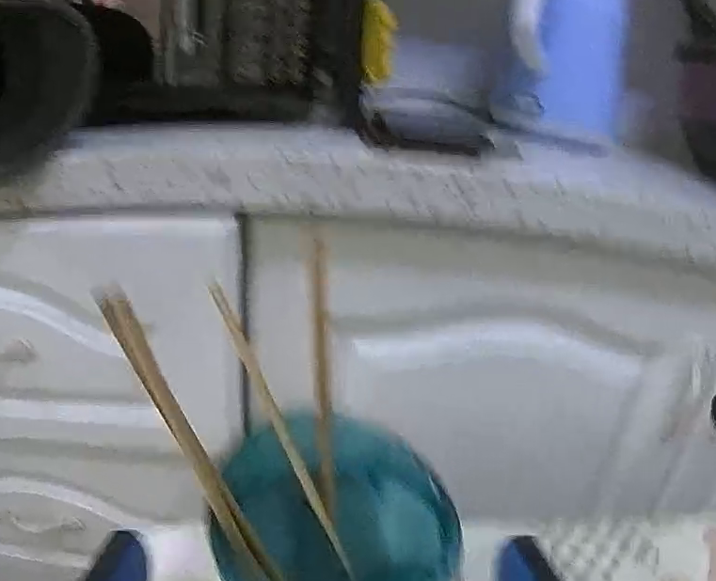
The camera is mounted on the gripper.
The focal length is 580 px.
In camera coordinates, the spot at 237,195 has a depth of 15 inches.
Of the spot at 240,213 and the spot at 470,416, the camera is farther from the spot at 470,416.
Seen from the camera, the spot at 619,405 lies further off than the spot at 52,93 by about 5 inches.
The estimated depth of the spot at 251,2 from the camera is 17 inches.
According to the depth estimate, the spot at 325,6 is 17 inches from the camera.
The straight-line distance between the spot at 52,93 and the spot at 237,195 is 7 inches.
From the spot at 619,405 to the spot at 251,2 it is 19 inches.
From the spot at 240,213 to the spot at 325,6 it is 8 inches.
